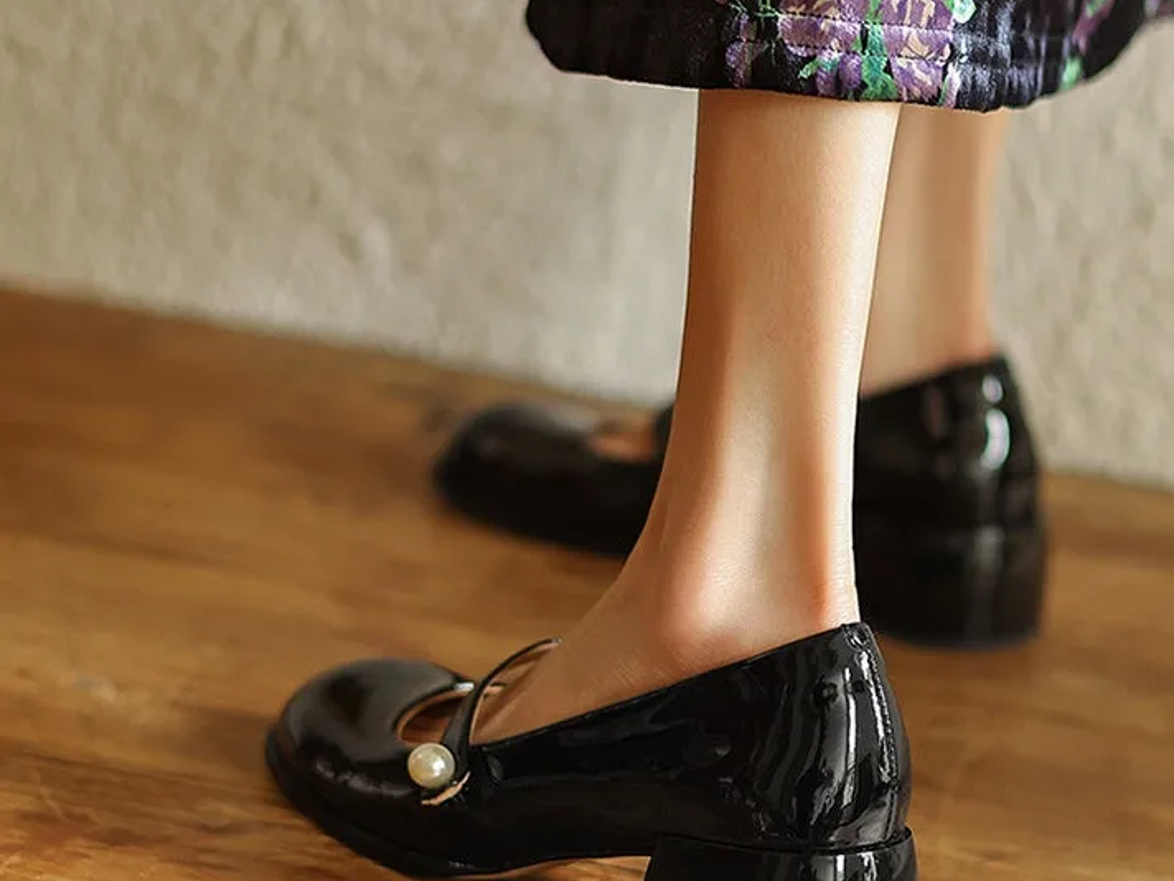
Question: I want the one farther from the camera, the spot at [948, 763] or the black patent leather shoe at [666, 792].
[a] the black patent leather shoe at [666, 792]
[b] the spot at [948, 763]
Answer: b

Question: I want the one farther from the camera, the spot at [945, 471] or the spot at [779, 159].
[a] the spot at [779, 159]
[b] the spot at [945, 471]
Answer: b

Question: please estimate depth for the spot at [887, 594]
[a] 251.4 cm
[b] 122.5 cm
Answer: b

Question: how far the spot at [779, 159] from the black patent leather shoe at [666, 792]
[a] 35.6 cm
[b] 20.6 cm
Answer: b

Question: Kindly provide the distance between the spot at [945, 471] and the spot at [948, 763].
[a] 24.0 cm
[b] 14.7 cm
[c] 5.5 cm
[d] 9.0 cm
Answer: b

